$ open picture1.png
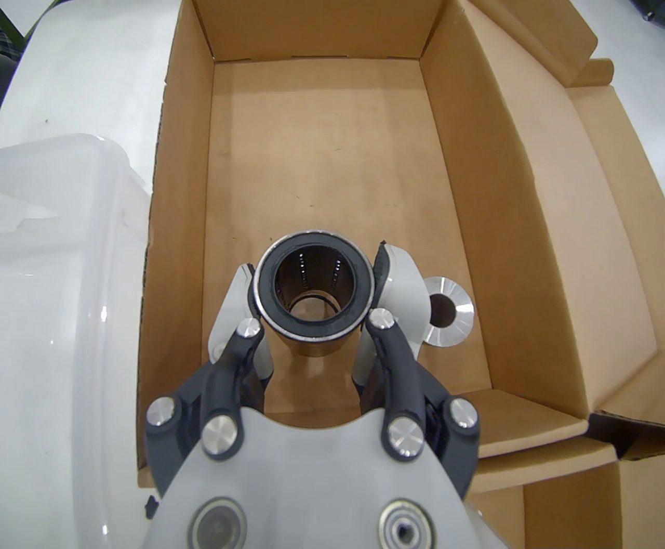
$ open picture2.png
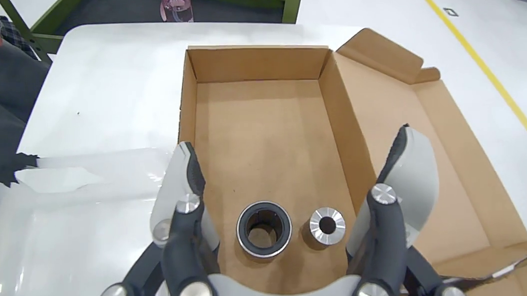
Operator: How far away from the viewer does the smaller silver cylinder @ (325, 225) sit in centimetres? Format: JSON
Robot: {"answer_cm": 25.9}
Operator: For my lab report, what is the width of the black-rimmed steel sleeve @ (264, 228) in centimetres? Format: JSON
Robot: {"answer_cm": 5.1}
